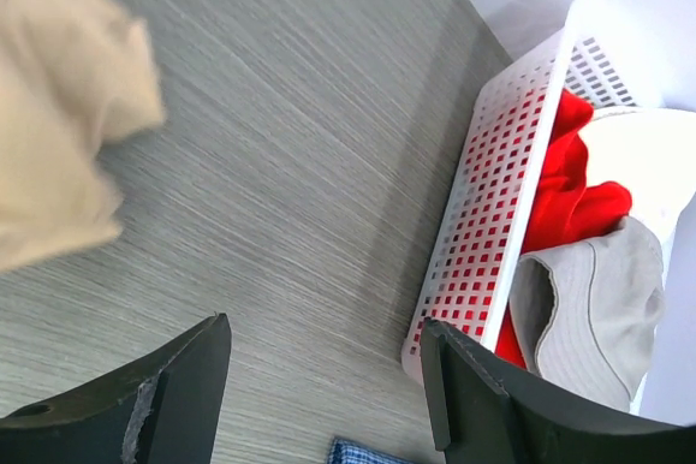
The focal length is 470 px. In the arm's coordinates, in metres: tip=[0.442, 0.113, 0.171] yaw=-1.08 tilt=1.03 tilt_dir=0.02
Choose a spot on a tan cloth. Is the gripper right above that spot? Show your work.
Tan cloth: pixel (54, 78)
Going straight down, the gripper lands at: (167, 305)
Gap right in the picture ≈ -0.061 m
Gap up in the picture ≈ 0.108 m
Picture right, in the arm's axes = (cos(yaw), sin(yaw)) = (cos(-1.08), sin(-1.08)) = (0.471, -0.882)
Picture up, in the arm's axes = (-sin(yaw), cos(yaw)) = (0.882, 0.471)
Move = gap right × picture right + gap up × picture up = -0.061 × (0.471, -0.882) + 0.108 × (0.882, 0.471) = (0.067, 0.105) m
Target = tip + move = (0.442, 0.113) + (0.067, 0.105) = (0.509, 0.218) m
Length of the move = √(0.067² + 0.105²) = 0.125 m
Lined up (within 0.02 m)? 0.125 ≥ 0.02, so no
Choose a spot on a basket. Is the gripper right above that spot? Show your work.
Basket: pixel (589, 59)
Going straight down, the gripper lands at: (167, 305)
Gap right in the picture ≈ 0.319 m
Gap up in the picture ≈ 0.202 m
Picture right, in the arm's axes = (cos(yaw), sin(yaw)) = (cos(-1.08), sin(-1.08)) = (0.471, -0.882)
Picture up, in the arm's axes = (-sin(yaw), cos(yaw)) = (0.882, 0.471)
Move = gap right × picture right + gap up × picture up = 0.319 × (0.471, -0.882) + 0.202 × (0.882, 0.471) = (0.328, -0.186) m
Target = tip + move = (0.442, 0.113) + (0.328, -0.186) = (0.770, -0.073) m
Length of the move = √(0.328² + (-0.186)²) = 0.377 m
Lined up (within 0.02 m)? 0.377 ≥ 0.02, so no
